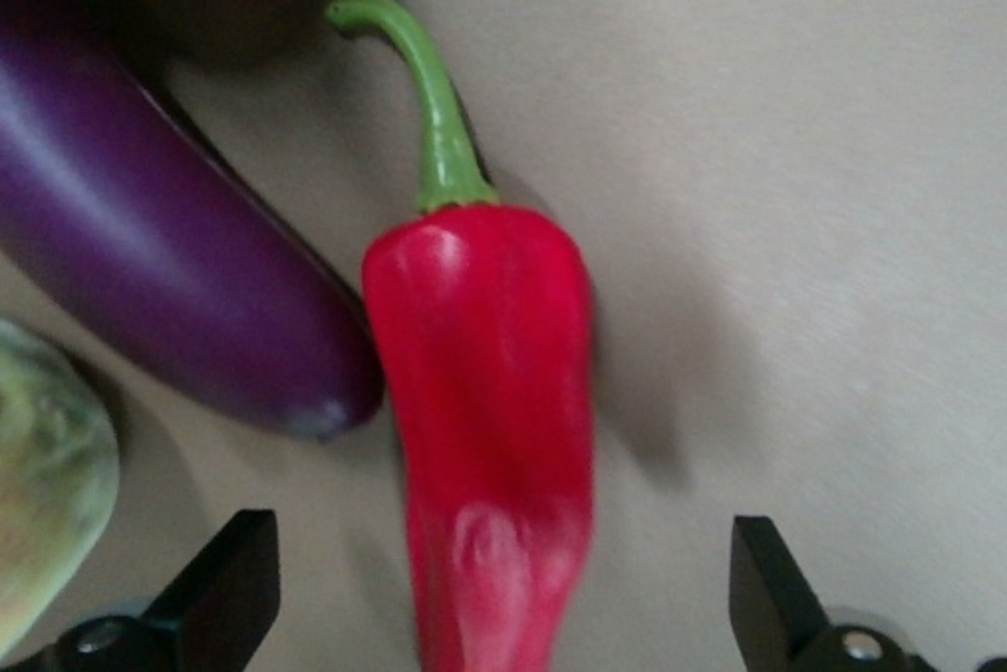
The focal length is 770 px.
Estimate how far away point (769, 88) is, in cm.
15.6
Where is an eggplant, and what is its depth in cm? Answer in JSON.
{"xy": [114, 205], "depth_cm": 13.5}
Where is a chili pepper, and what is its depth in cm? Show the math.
Position in the image: (475, 289)
Edges: (386, 373), (589, 346)
Span in the image = √((589 − 386)² + (373 − 346)²) = 205 px
Physical span ≈ 3.8 cm
Distance = focal length × physical span / span in the image = 770 × 3.8 / 205 = 14.3 cm
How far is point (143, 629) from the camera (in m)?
0.108
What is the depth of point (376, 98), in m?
0.161
